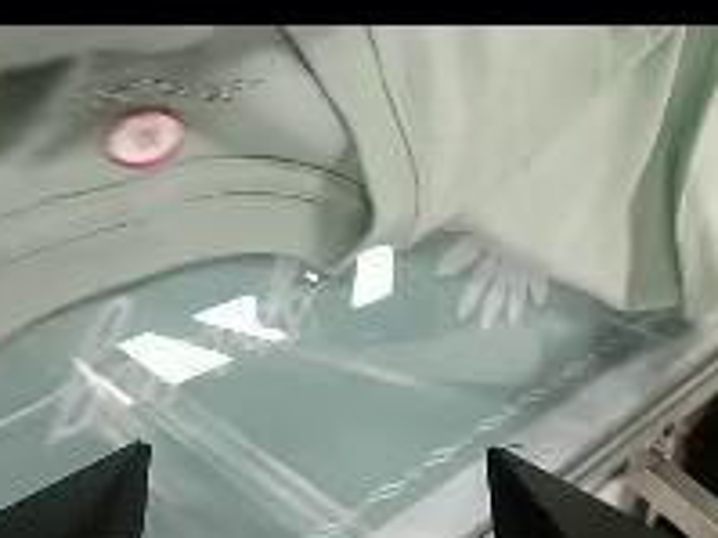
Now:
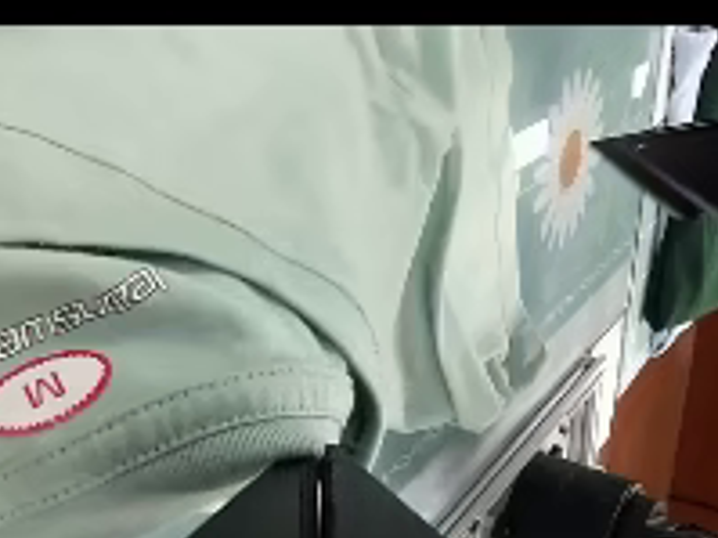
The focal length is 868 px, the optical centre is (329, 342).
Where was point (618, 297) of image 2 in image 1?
out of view
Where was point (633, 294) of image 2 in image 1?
out of view
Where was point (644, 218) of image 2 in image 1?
out of view
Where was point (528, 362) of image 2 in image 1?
out of view
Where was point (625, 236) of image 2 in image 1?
out of view
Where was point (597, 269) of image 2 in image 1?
out of view
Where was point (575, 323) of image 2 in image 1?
out of view
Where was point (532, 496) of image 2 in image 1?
out of view
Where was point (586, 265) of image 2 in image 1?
out of view
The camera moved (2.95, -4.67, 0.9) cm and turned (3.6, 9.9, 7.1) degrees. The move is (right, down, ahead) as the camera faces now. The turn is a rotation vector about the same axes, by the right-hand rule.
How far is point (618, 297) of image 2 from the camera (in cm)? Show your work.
Same point in image 1: out of view, so can't triangulate
Estimated depth ≈ 73.4 cm
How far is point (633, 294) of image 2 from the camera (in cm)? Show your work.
Same point in image 1: out of view, so can't triangulate
Estimated depth ≈ 76.5 cm
